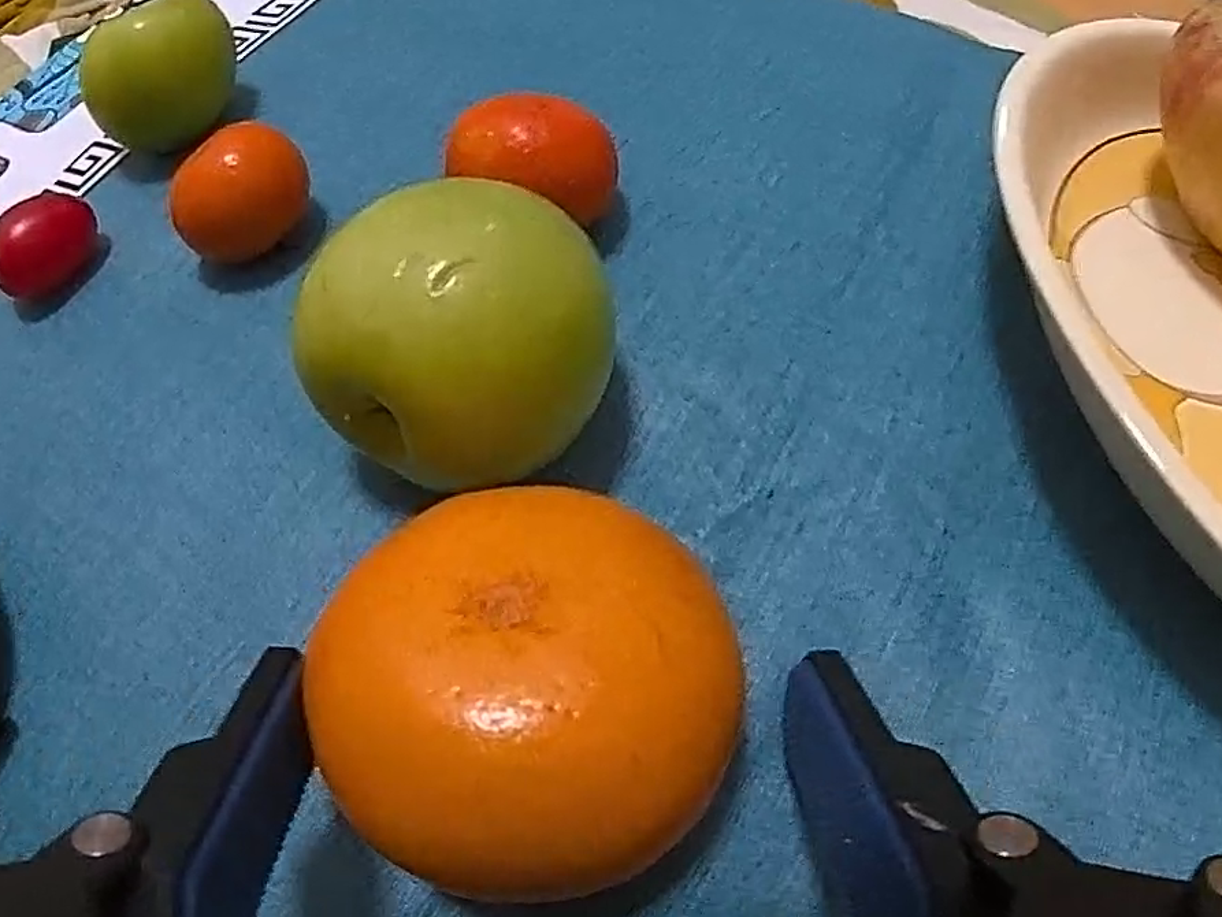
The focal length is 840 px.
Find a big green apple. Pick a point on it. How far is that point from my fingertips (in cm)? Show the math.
Where the fingertips would meet: pixel (555, 685), depth ≈ 12.9 cm
Big green apple: pixel (452, 327), depth ≈ 12.2 cm
Ahead = object depth - fingertip depth = 12.2 - 12.9 = -0.7 cm
Right of the fingertips ≈ -1.5 cm
Down from the fingertips ≈ -5.5 cm
Straight-line distance = √(ahead² + right² + down²) = √((-0.7)² + (-1.5)² + (-5.5)²) = 5.7 cm
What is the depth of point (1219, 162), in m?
0.129
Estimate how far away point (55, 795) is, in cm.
13.2
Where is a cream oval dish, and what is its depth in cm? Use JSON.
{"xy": [1218, 533], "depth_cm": 9.3}
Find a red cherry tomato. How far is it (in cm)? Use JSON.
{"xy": [41, 245], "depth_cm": 19.6}
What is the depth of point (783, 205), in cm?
18.6
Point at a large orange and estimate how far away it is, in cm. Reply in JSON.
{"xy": [527, 690], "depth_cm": 8.7}
